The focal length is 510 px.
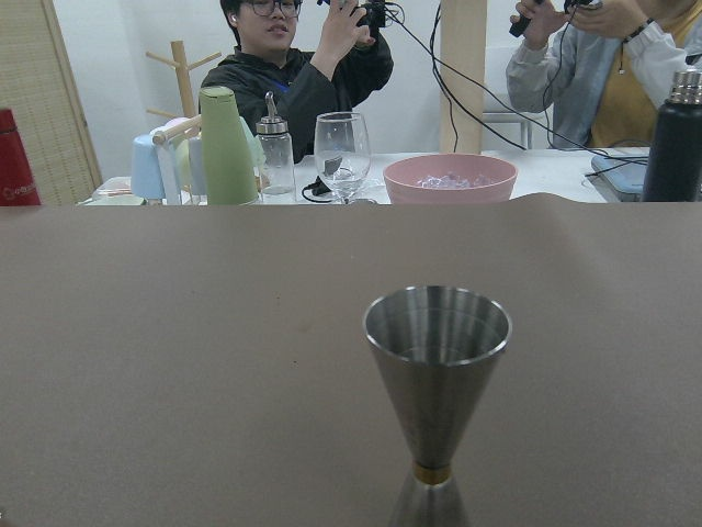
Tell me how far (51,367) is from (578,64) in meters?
1.461

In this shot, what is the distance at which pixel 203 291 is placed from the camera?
445 millimetres

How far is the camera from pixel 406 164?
2.727ft

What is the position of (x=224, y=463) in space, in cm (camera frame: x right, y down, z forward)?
(-6.7, 10.4, 26.8)

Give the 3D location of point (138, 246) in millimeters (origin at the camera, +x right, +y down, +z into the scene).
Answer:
(-227, -21, 544)

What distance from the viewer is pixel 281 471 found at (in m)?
0.261

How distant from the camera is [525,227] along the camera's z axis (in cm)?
52.7

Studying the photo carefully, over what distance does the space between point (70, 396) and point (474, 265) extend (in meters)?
0.331

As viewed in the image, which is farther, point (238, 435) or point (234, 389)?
point (234, 389)

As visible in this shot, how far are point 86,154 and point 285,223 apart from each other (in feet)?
5.127

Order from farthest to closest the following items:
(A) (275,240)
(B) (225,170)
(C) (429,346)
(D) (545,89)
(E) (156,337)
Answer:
(D) (545,89), (B) (225,170), (A) (275,240), (E) (156,337), (C) (429,346)

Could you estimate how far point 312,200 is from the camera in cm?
94.4

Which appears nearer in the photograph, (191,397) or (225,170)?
(191,397)

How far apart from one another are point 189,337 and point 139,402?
72 mm

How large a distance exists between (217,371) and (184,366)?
25 millimetres

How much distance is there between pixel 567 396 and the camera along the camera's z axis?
298mm

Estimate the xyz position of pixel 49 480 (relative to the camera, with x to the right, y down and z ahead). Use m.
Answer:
(-0.157, 0.111, 0.264)

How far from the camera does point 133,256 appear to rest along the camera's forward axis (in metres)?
0.523

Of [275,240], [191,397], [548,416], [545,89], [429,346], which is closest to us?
[429,346]

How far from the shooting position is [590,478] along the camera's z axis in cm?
24.6

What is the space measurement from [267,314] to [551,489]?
0.237m

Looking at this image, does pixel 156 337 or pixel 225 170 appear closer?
pixel 156 337

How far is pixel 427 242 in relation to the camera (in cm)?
51.2
